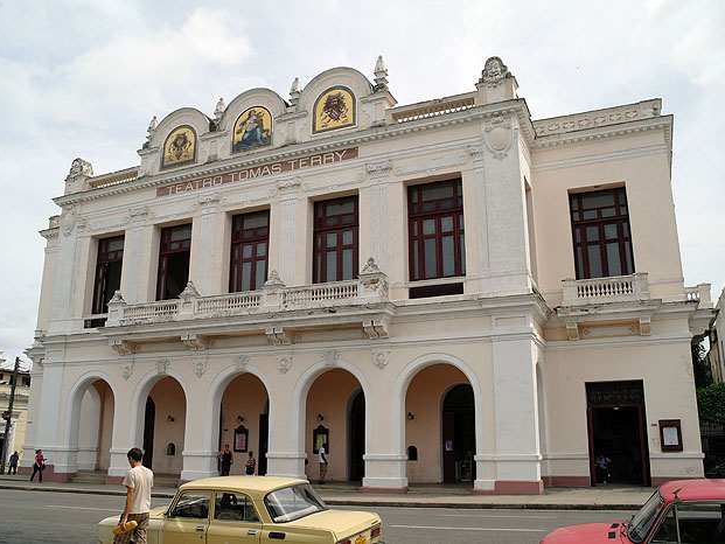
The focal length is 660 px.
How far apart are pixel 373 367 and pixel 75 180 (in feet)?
55.7

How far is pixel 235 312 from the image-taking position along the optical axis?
22337 mm

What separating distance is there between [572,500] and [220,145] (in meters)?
17.6

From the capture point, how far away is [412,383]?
73.3 feet

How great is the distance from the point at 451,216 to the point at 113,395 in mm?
15661

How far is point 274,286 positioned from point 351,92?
24.6 ft

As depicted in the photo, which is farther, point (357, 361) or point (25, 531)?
point (357, 361)

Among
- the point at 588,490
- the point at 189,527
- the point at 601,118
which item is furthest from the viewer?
the point at 601,118

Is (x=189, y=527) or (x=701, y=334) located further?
(x=701, y=334)

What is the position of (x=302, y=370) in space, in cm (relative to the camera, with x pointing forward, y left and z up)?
(2137, 194, -321)

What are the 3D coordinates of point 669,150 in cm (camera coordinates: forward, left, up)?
(2264, -1046, 416)

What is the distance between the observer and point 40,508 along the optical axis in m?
16.2

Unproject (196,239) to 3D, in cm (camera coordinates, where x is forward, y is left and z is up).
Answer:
(2500, 634, 123)

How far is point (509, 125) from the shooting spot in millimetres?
20724

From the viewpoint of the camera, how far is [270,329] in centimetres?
2140

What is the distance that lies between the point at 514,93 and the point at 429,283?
6669 millimetres

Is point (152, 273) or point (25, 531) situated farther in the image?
point (152, 273)

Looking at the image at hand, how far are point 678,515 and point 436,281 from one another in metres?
14.9

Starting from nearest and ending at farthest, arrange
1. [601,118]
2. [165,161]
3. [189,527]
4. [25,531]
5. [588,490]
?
[189,527] < [25,531] < [588,490] < [601,118] < [165,161]

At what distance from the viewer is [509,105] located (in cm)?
2065

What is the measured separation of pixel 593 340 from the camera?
2078 cm

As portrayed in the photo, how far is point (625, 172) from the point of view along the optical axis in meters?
21.8

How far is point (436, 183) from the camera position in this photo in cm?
2218
